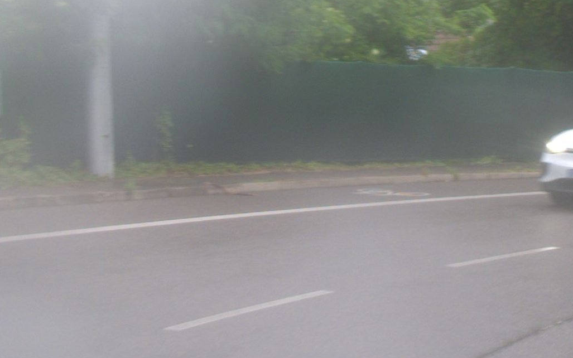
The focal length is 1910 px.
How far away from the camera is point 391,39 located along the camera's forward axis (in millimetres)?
34425

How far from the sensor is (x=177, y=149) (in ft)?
92.1

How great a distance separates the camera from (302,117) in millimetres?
30978

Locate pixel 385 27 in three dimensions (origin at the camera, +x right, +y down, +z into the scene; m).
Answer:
(1.73, -2.64, 33.52)

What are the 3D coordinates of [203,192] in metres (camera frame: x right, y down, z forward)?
(-1.12, 0.18, 25.81)

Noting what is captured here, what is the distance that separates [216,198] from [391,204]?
2.43 m

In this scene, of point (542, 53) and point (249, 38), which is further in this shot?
point (542, 53)

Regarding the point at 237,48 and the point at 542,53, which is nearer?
the point at 237,48

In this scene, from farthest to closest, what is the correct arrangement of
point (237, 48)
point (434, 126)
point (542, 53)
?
point (542, 53), point (434, 126), point (237, 48)

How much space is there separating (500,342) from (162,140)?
15.4 meters

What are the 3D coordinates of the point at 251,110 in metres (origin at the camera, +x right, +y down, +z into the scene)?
(-0.55, -1.06, 29.94)

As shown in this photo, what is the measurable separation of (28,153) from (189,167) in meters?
4.00

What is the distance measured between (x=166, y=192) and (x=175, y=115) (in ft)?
10.1

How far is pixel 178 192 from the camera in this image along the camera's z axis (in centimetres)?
2533

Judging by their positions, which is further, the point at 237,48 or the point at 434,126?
the point at 434,126

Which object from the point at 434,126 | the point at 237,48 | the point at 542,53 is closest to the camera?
the point at 237,48

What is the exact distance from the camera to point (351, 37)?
30.1m

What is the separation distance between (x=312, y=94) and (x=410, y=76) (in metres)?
2.84

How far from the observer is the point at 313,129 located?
31100 mm

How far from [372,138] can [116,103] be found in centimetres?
771

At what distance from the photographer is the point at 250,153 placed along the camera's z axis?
1170 inches

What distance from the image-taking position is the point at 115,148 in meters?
26.0

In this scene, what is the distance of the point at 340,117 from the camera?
31761 millimetres
